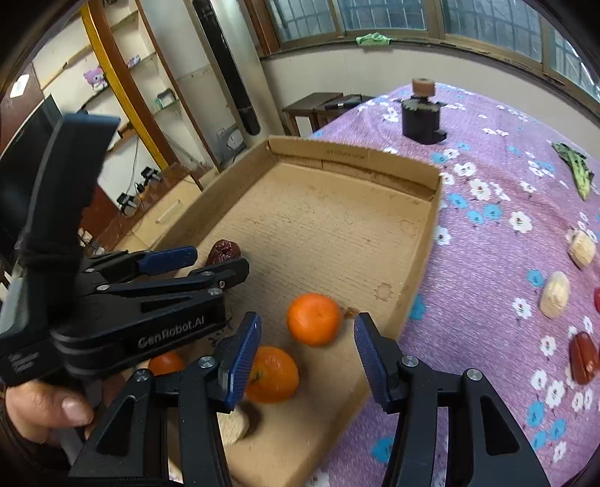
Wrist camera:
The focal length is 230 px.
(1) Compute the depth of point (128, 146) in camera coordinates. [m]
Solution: 1.236 meters
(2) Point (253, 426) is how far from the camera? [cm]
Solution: 12.2 centimeters
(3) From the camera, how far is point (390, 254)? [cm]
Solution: 17.6 centimeters
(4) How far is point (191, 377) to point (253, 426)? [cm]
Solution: 9.1 centimeters
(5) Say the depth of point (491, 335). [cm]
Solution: 11.9 centimeters
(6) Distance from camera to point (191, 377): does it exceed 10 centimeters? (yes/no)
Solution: no
